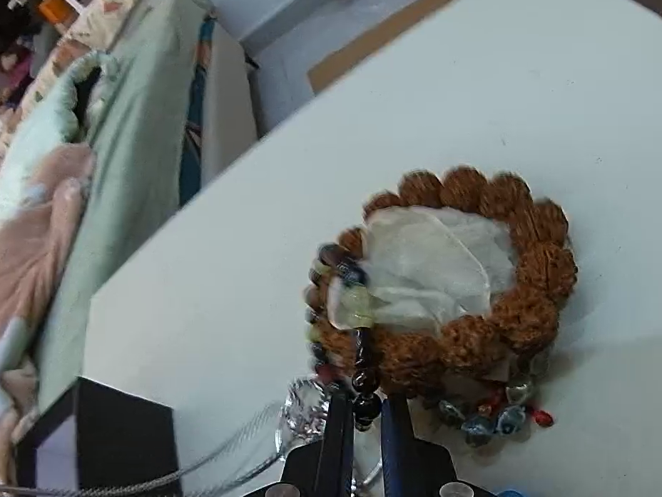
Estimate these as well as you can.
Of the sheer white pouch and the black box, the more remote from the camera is the black box.
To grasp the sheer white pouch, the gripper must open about 4.8 cm.
